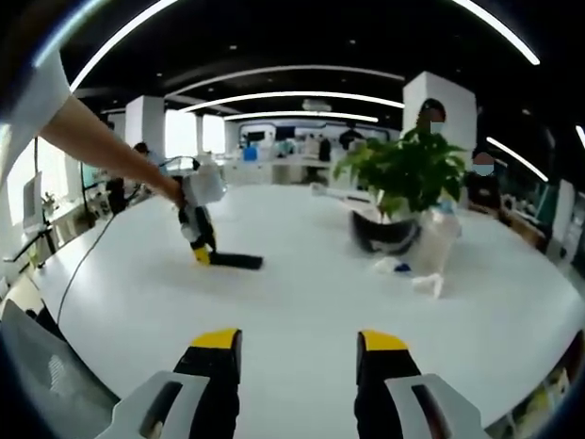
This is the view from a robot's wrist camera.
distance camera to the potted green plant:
0.42 m
